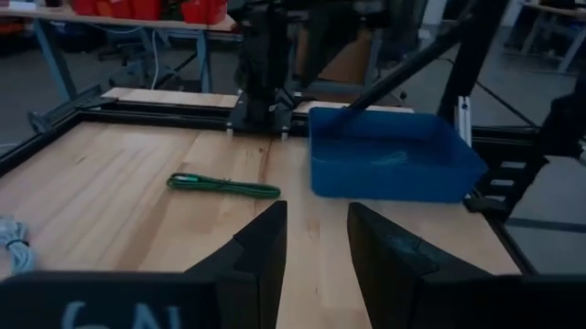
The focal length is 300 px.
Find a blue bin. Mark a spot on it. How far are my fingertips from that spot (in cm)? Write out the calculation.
Where the fingertips would meet: at (322, 219), depth ≈ 11.0 cm
Blue bin: at (396, 155), depth ≈ 53.7 cm
Ahead = object depth - fingertip depth = 53.7 - 11.0 = 42.7 cm
Right of the fingertips ≈ 17.3 cm
Down from the fingertips ≈ -4.0 cm
Total distance = sqrt(ahead^2 + right^2 + down^2) = sqrt(42.7^2 + 17.3^2 + (-4.0)^2) = 46.2 cm
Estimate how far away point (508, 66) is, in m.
4.146
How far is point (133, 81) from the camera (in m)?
2.944
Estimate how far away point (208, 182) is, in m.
0.442
